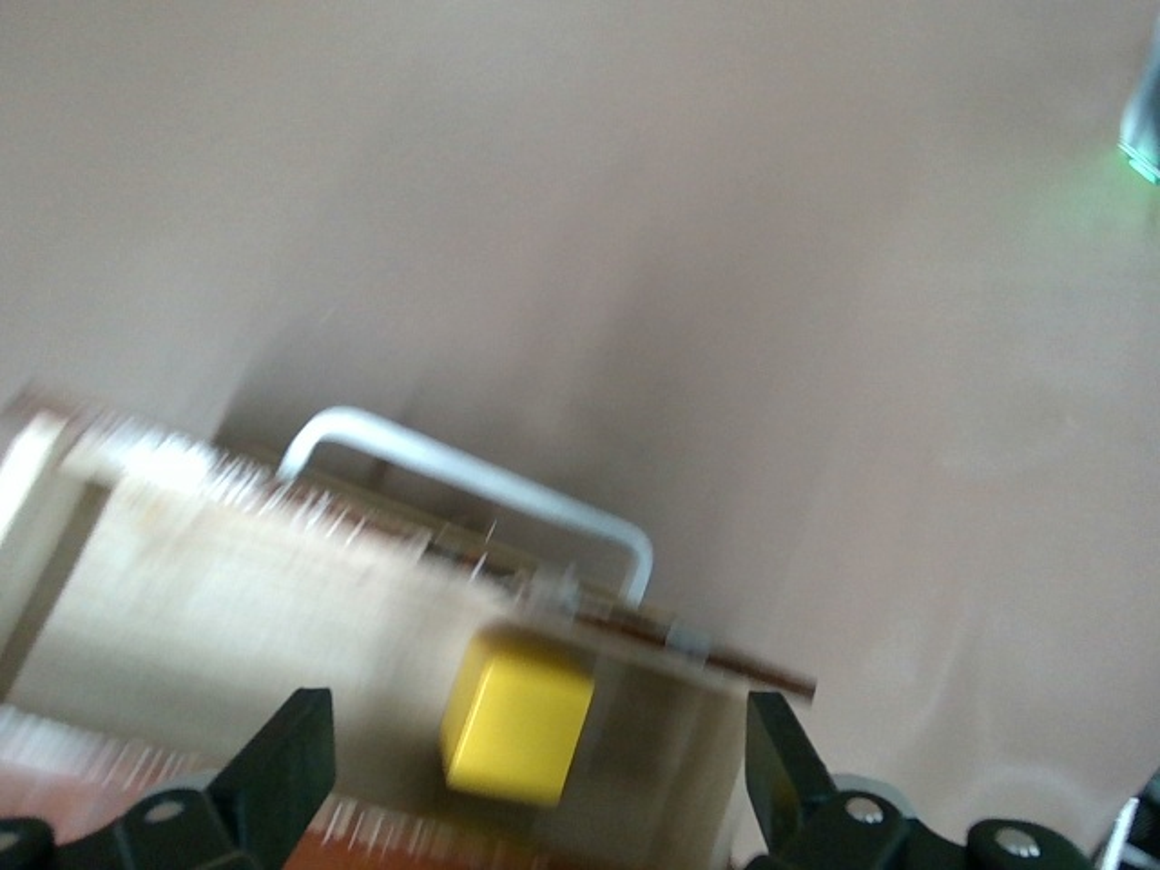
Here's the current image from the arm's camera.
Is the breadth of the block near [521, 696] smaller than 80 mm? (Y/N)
Y
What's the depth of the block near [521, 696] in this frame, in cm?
29.2
